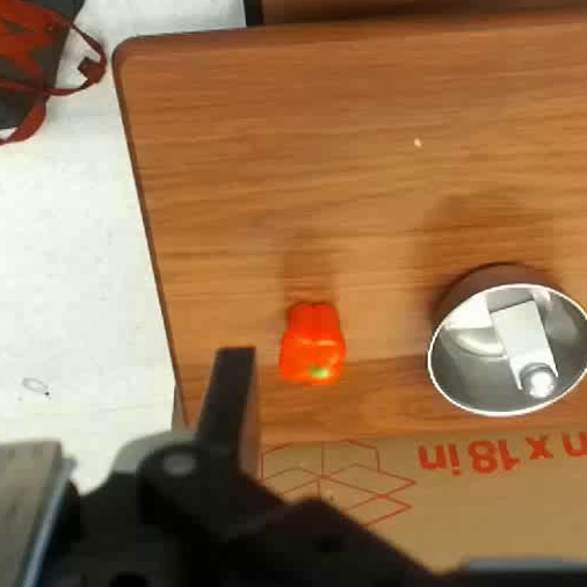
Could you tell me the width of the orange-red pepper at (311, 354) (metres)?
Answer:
0.044 m, roughly.
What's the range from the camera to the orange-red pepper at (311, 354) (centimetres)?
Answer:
Maybe 58.8 cm.
